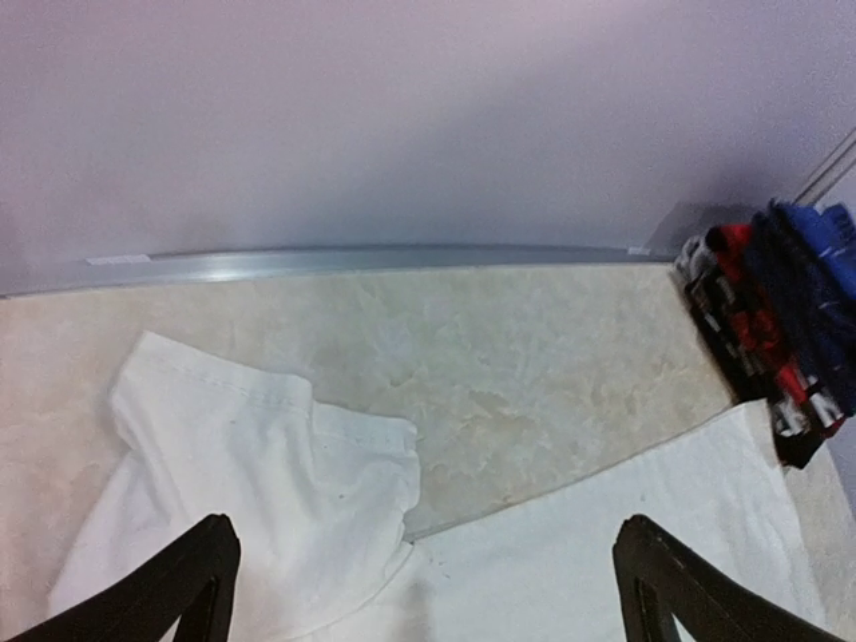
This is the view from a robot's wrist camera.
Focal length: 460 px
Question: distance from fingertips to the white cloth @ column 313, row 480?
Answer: 6.0 inches

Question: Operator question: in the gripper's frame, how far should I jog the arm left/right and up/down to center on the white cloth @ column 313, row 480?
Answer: left: 2.4 inches, then down: 3.6 inches

